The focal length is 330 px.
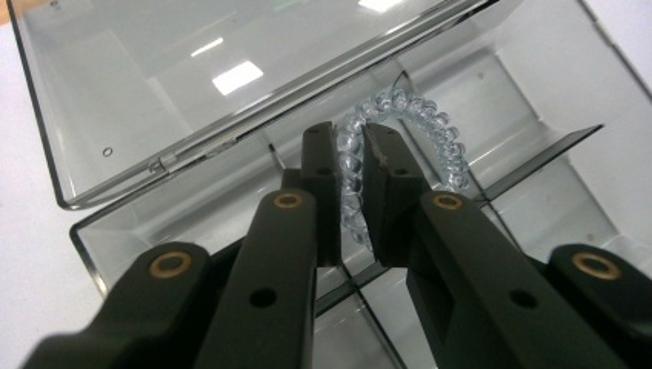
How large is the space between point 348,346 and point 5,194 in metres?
0.15

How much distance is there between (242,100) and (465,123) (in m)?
0.10

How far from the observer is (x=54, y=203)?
5.23 inches

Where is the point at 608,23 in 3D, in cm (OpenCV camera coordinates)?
(14.3, -8.2, 16.8)

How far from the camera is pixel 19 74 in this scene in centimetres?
13.9

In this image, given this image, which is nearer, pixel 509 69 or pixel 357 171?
pixel 357 171

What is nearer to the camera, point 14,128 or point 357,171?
point 357,171

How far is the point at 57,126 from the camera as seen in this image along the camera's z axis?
0.447 ft

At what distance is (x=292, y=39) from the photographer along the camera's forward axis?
0.15m

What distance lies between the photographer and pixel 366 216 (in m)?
0.11

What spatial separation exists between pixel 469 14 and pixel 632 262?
135 mm

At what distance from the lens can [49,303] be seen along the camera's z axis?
127mm

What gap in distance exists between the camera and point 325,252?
9.1cm

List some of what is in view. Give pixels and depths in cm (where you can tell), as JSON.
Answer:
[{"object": "open lid", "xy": [191, 85], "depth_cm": 14.4}, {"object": "clear spiral hair tie", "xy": [429, 131]}, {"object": "compartment dividers", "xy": [538, 157], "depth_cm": 15.2}]

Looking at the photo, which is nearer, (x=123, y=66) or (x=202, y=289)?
(x=202, y=289)

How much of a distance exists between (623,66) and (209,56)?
0.17 meters

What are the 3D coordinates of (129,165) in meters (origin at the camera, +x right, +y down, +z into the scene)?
(-0.080, -0.008, 0.136)

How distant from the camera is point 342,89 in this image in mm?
143
